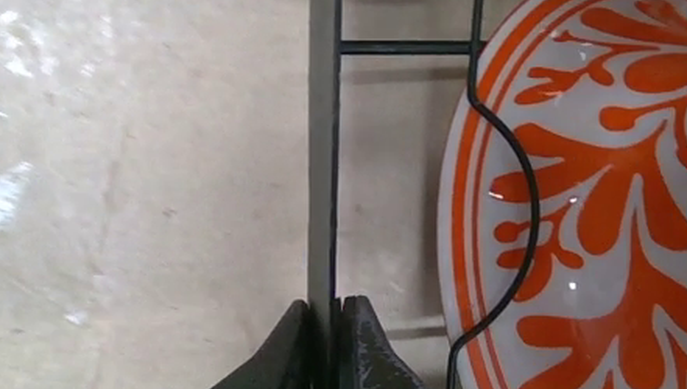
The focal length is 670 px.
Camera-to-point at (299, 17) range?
0.162 meters
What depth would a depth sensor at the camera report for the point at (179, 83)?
0.163 meters
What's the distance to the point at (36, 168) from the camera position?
0.164 meters
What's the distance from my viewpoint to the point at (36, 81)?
0.159 meters
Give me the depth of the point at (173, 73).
0.162 meters
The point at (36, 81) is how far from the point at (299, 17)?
0.063 meters
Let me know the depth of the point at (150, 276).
0.175 meters
